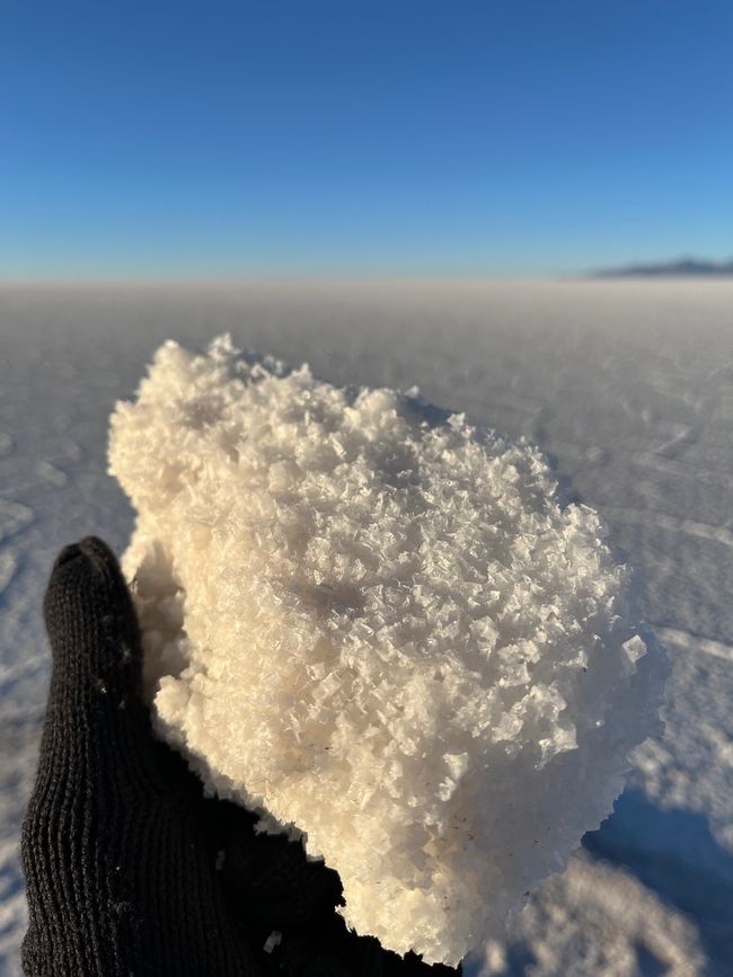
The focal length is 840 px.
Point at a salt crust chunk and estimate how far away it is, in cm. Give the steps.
Location: (380, 633)
Edge pixels: (159, 349), (561, 868)
Apparent span = sqrt((561 - 159)^2 + (868 - 349)^2) = 656 px
Actual span: about 13.5 cm
Depth = focal length * actual span / apparent span = 840 * 13.5 / 656 = 17.3 cm
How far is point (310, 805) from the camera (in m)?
0.165
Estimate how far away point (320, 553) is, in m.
0.181
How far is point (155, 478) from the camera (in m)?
0.230
